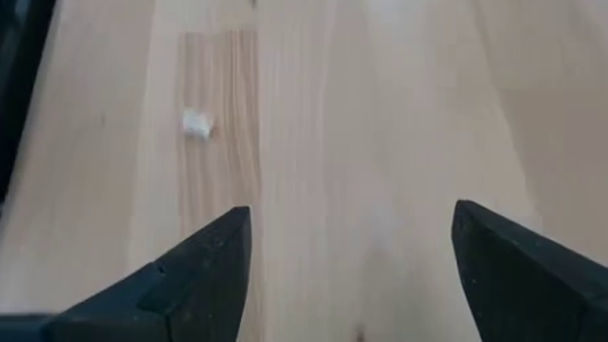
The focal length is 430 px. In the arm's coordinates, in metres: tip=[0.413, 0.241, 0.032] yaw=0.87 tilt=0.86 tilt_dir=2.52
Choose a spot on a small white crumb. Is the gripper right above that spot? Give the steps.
Small white crumb: at (194, 124)
Spot straight below the gripper: (347, 268)
Gap right in the image ≈ -0.056 m
Gap up in the image ≈ 0.056 m
Image right, in the arm's axes = (cos(yaw), sin(yaw)) = (cos(0.87), sin(0.87)) = (0.645, 0.764)
Image up, in the arm's axes = (-sin(yaw), cos(yaw)) = (-0.764, 0.645)
Move = gap right · image right + gap up · image up = -0.056 · (0.645, 0.764) + 0.056 · (-0.764, 0.645) = (-0.079, -0.007) m
Target = tip + move = (0.413, 0.241) + (-0.079, -0.007) = (0.334, 0.234) m
Distance to move = √((-0.079)² + (-0.007)²) = 0.079 m
Lined up (within 0.02 m)? 0.079 ≥ 0.02, so no
